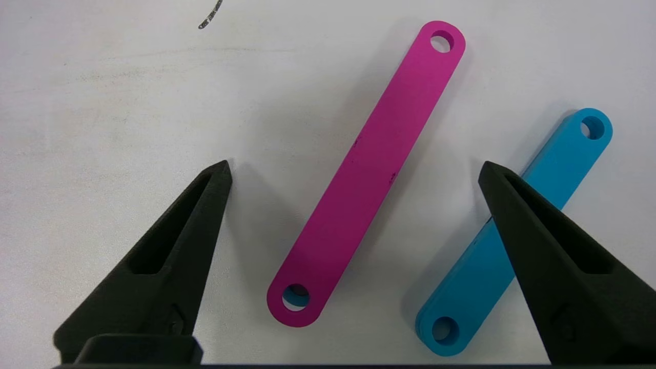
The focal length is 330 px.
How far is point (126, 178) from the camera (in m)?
0.128
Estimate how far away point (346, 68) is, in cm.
14.1
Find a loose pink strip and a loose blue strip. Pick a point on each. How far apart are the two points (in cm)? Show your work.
Loose pink strip: pixel (366, 175), depth ~ 12.1 cm
Loose blue strip: pixel (484, 267), depth ~ 12.2 cm
Offset in the image plane ~ 5.5 cm
Depth offset = 12.2 - 12.1 = 0.1 cm
Total distance = sqrt(offset in the image plane**2 + depth offset**2) = sqrt(5.5**2 + 0.1**2) = 5.5 cm
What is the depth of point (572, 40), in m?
0.151
